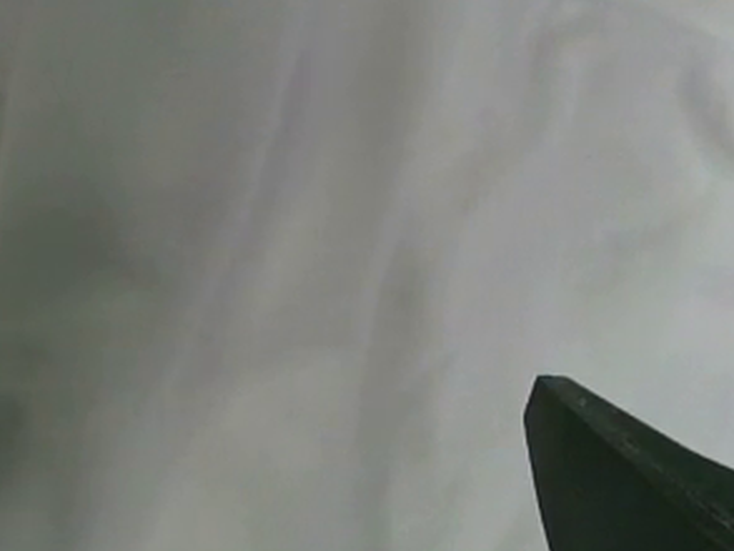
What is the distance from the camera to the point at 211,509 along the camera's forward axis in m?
0.194

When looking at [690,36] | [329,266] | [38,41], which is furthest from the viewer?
[690,36]

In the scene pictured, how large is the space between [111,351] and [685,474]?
101 millimetres

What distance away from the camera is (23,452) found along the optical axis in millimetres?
165

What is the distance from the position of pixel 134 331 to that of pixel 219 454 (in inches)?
1.40

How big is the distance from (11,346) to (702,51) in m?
0.156

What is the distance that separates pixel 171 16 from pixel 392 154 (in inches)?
2.02

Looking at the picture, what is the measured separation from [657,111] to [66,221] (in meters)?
0.126

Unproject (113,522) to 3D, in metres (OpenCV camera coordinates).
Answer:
(-0.045, 0.044, 0.172)

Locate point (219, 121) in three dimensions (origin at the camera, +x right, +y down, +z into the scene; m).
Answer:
(-0.027, -0.028, 0.179)

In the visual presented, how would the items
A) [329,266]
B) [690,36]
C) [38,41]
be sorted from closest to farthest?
[38,41]
[329,266]
[690,36]

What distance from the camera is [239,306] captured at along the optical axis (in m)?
0.190

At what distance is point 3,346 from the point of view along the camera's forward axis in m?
0.167

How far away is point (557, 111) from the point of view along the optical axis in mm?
208

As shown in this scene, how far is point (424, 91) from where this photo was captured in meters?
0.199

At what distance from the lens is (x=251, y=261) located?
0.189 m

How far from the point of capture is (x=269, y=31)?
18.2 centimetres

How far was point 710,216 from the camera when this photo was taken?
22.1 cm

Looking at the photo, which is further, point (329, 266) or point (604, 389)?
point (604, 389)

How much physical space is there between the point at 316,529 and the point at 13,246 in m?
0.084

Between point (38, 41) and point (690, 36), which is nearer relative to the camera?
point (38, 41)

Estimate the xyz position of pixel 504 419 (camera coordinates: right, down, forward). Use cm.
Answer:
(2.9, 3.1, 21.2)

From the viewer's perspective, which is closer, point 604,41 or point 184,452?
point 184,452
